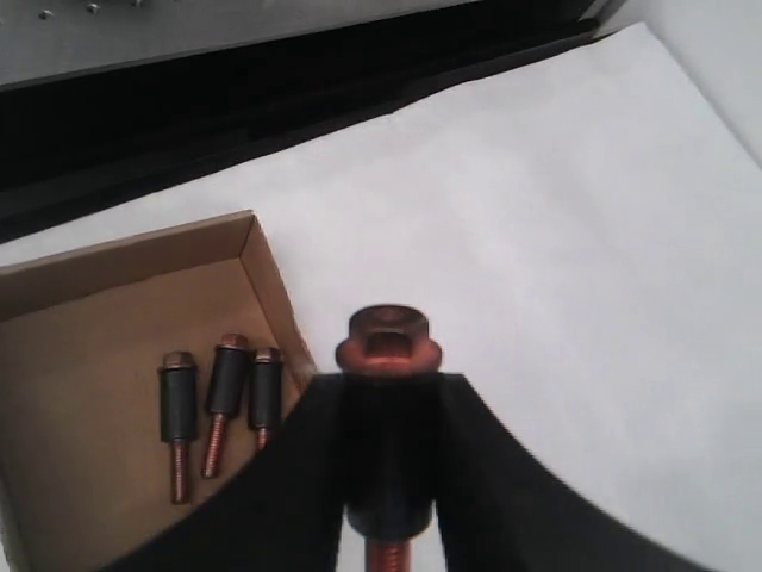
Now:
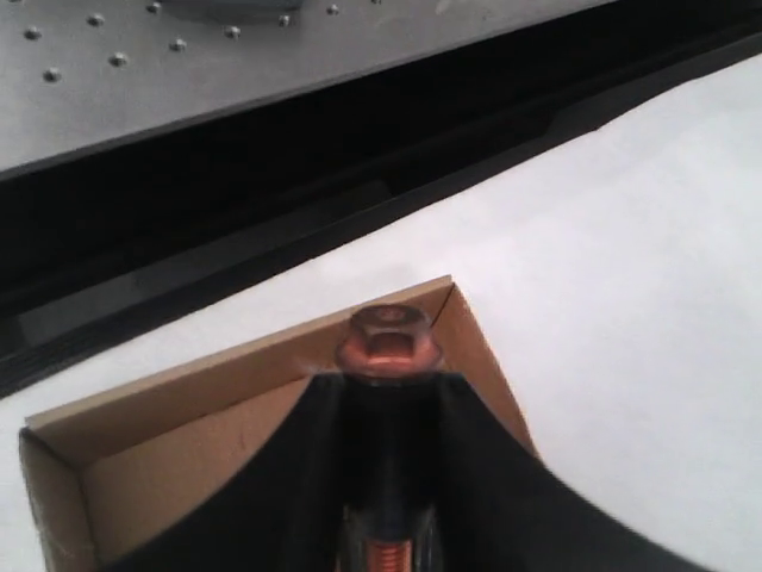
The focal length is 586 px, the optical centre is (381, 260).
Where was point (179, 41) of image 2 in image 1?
[47, 11]
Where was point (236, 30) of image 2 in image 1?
[95, 6]
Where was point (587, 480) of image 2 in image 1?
hidden
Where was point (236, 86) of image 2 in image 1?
[93, 53]
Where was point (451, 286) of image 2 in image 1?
[252, 217]
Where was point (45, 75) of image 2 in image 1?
out of view
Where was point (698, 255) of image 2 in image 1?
[451, 213]
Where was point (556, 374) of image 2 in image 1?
[334, 288]
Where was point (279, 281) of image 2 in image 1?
[124, 208]
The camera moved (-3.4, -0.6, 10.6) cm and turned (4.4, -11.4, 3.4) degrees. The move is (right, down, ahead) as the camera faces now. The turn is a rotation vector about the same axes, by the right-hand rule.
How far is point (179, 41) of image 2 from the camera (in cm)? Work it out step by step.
Same point in image 1: (47, 11)
Lens distortion: small
Without the rotation = (47, 11) rotated by (-4.4, 11.4, -3.4) degrees = (183, 96)
Parallax in y = 96 − 41 = 55 px
Pixels from centre = 96 − 260 = -164 px
Depth = (focal length × move down − pixels from centre × move ahead) / parallax = (586 × (-0.6) − (-164) × 10.6) / 55 = (-351.6 − (-1738.4)) / 55 = 1386.8 / 55 = 25.2 cm
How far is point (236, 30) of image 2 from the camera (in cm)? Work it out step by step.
Same point in image 1: (95, 6)
Lens distortion: small
Without the rotation = (95, 6) rotated by (-4.4, 11.4, -3.4) degrees = (222, 86)
Parallax in y = 86 − 30 = 56 px
Pixels from centre = 86 − 260 = -174 px
Depth = (focal length × move down − pixels from centre × move ahead) / parallax = (586 × (-0.6) − (-174) × 10.6) / 56 = (-351.6 − (-1844.4)) / 56 = 1492.8 / 56 = 26.7 cm
